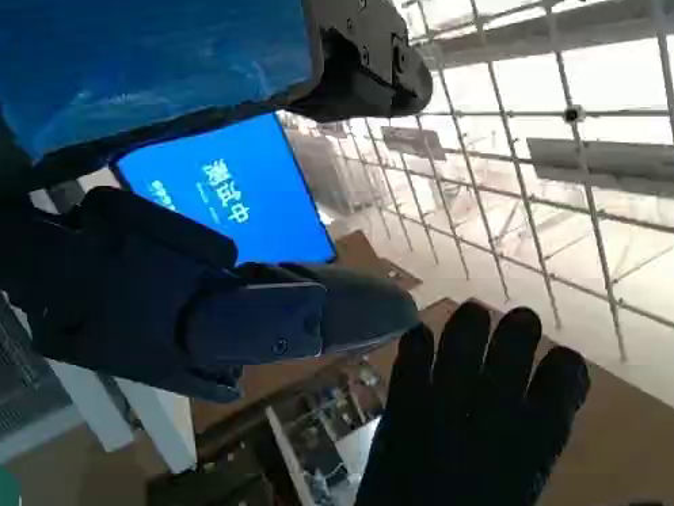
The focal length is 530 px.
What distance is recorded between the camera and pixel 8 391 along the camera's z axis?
118.5 cm

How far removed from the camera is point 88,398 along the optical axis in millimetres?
991

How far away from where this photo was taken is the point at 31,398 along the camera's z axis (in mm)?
1197

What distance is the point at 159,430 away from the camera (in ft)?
3.304

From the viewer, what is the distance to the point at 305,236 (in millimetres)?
1145

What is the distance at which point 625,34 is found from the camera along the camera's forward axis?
8.024 ft

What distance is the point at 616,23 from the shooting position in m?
2.463
